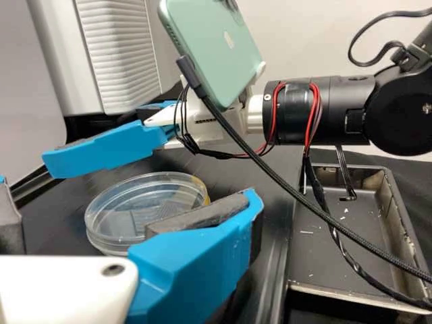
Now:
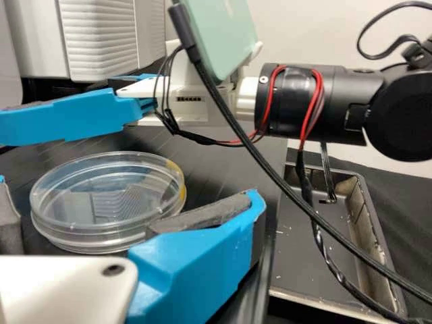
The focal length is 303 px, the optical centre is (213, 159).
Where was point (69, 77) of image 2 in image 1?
[103, 111]
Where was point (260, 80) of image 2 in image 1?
[264, 98]
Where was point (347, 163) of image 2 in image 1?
[375, 158]
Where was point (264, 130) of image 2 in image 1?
[274, 141]
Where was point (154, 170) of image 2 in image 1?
[182, 186]
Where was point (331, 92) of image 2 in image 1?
[328, 101]
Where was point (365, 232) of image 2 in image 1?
[395, 225]
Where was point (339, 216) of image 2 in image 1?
[368, 211]
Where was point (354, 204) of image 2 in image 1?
[383, 198]
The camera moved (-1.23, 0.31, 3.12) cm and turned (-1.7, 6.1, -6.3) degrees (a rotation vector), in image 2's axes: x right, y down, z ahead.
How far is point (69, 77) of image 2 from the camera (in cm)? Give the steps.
In image 1: (103, 111)
Lens distortion: small
Without the rotation = (103, 111) rotated by (1.7, -6.1, 6.3) degrees = (71, 85)
Parallax in y = 85 - 77 = 8 px, too small to triangulate
Estimated depth ≈ 37.8 cm
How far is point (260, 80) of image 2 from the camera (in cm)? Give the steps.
In image 1: (264, 98)
Lens distortion: small
Without the rotation = (264, 98) rotated by (1.7, -6.1, 6.3) degrees = (238, 94)
Parallax in x = 238 - 260 = -22 px
Pixels from centre = 238 - 213 = 25 px
Depth = (focal length · move right - pixels from centre · move ahead) / parallax = (303 · (-1.23) - 25 · 3.12) / (-22) = (-372.69 - 78) / (-22) = -450.69 / (-22) = 20.5 cm
